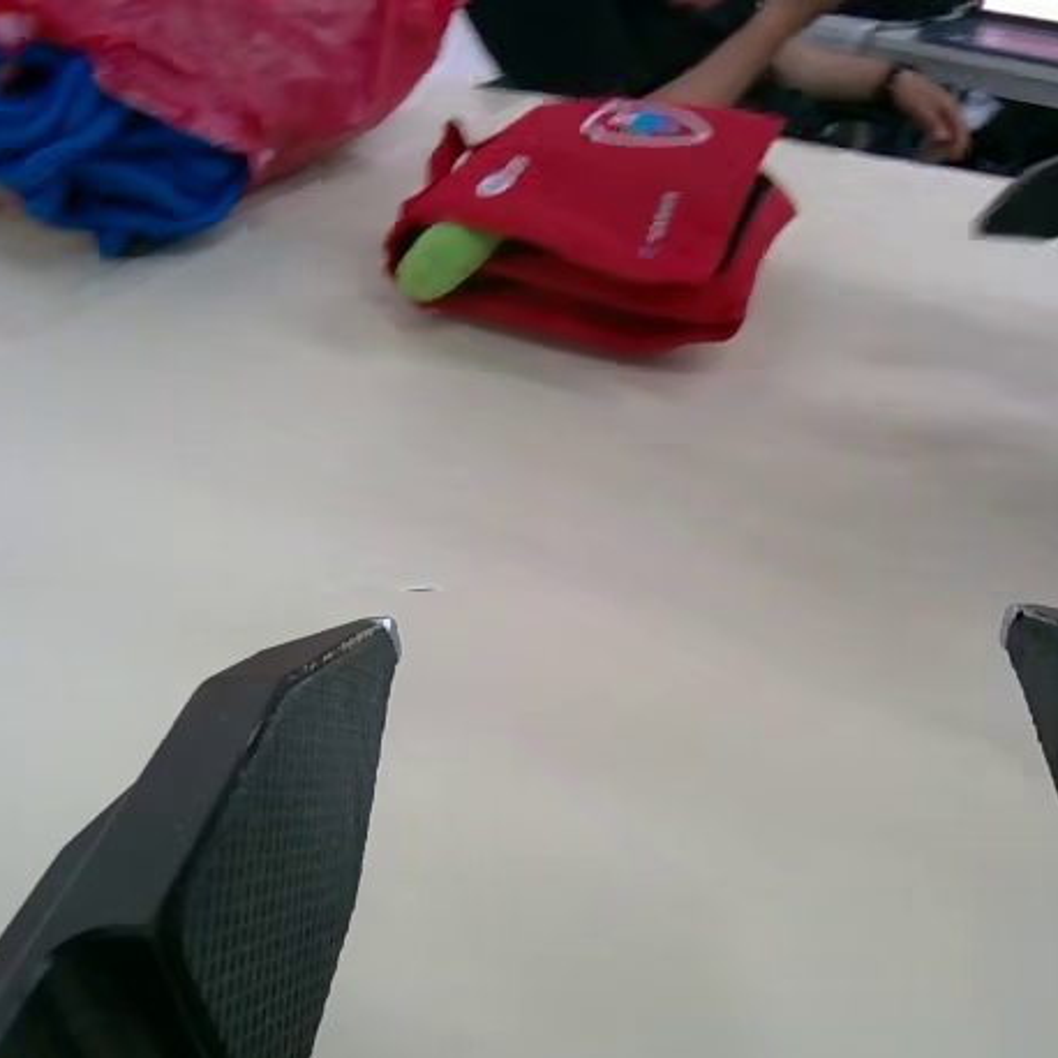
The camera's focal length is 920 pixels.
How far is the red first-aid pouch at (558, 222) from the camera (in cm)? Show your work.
Actual size: about 16.1 cm
Edges: (403, 209), (772, 240)
Apparent size = sqrt((772 - 403)^2 + (240 - 209)^2) = 370 px
Depth = focal length * actual size / apparent size = 920 * 16.1 / 370 = 40.0 cm
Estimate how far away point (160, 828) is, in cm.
6.1
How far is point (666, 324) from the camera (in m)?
0.384
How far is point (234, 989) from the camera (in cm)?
6.2
